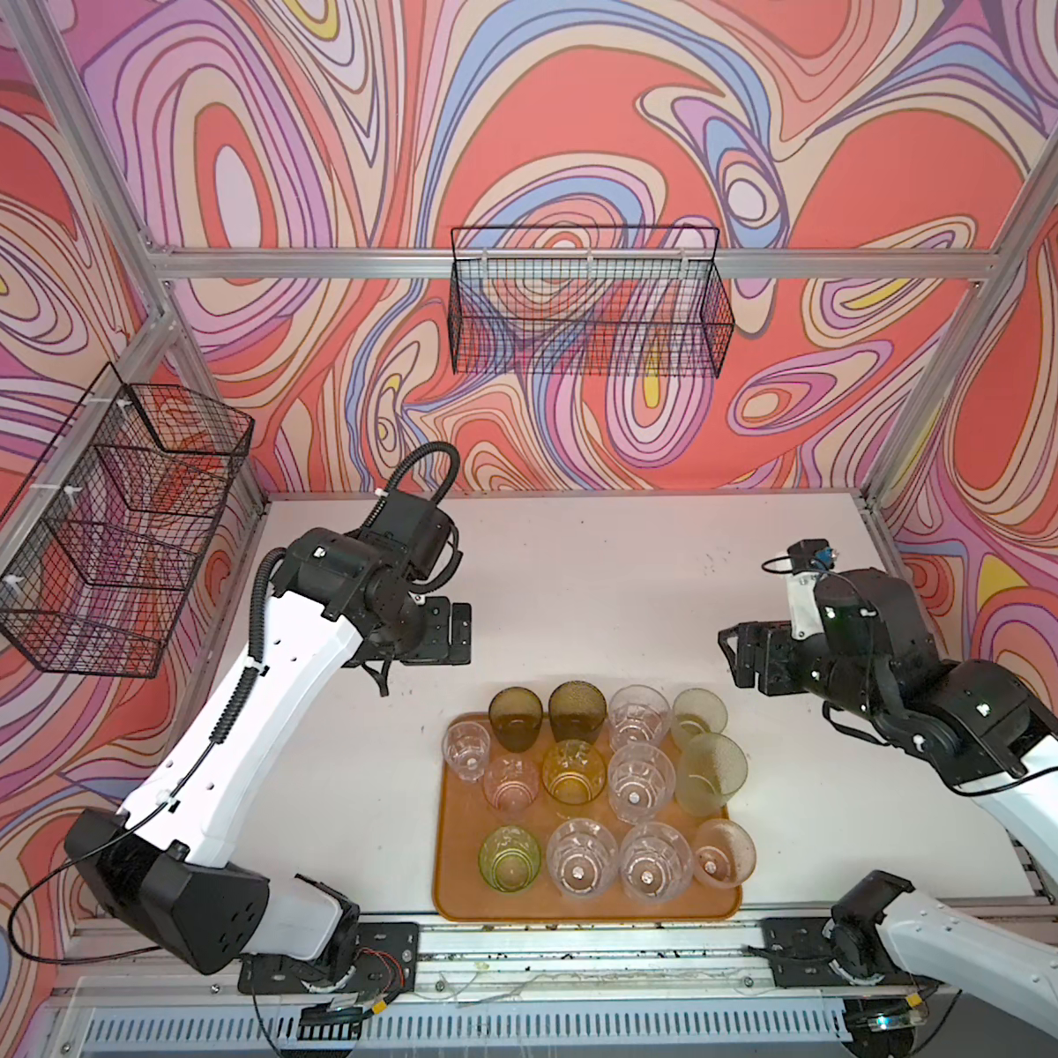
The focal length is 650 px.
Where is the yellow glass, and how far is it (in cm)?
(574, 773), 87.9 cm
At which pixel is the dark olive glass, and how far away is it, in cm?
(576, 709), 90.7 cm
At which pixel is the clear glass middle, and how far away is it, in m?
(636, 710), 0.905 m
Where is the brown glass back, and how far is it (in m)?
(517, 716), 0.903 m
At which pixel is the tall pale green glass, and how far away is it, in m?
(711, 770), 0.876 m
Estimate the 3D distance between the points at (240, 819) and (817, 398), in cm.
107.7
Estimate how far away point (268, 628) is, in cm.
46.0
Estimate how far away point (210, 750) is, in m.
0.417
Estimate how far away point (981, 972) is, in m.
0.542
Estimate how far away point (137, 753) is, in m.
0.905
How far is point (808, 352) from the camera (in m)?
1.048
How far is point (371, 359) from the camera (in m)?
1.050
